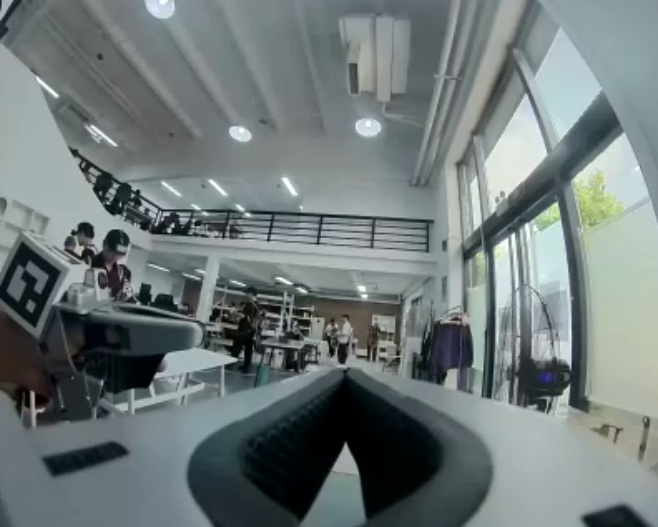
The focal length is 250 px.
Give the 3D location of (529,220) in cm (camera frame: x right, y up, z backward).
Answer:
(207.1, 42.5, -211.3)

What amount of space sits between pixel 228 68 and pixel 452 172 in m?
4.816

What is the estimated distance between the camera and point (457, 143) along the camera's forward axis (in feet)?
12.500

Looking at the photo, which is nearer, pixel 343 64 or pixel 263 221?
pixel 343 64

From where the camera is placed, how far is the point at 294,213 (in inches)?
223.89

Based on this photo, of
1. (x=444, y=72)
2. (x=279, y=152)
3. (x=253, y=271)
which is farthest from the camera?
(x=253, y=271)

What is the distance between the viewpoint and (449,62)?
2.609m

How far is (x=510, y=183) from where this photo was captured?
2.473m

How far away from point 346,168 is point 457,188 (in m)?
2.434

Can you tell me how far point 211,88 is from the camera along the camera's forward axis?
13.333ft

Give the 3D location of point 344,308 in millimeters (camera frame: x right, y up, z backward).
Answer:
(389, -1127, -6202)

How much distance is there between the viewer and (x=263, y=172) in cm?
548.0

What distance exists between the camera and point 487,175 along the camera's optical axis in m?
3.160

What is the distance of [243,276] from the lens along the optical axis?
6.305 m

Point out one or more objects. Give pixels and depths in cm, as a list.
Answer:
- railed mezzanine (299, 228): 566.2 cm

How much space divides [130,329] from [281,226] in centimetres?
570.4

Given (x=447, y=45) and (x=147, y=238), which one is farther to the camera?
(x=147, y=238)

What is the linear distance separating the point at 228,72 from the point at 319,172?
2.831 m
